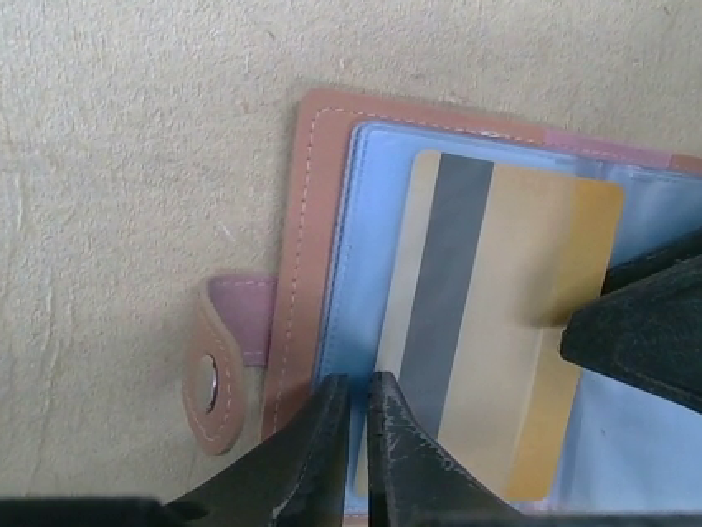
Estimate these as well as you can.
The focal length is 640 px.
Point column 240, row 481 is at a depth of 8.3 cm.
The camera sees point column 271, row 251 at a depth of 14.6 cm.
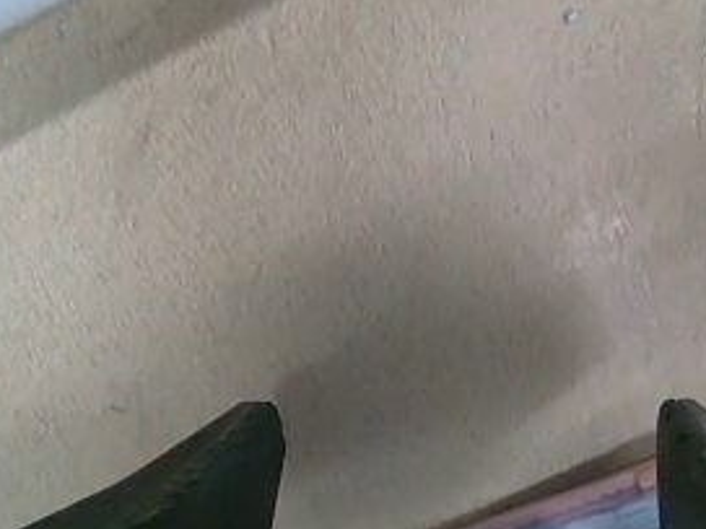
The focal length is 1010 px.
Point column 637, row 66 is at a depth of 15.0 cm.
The camera sees point column 489, row 224 at a depth of 15.5 cm.
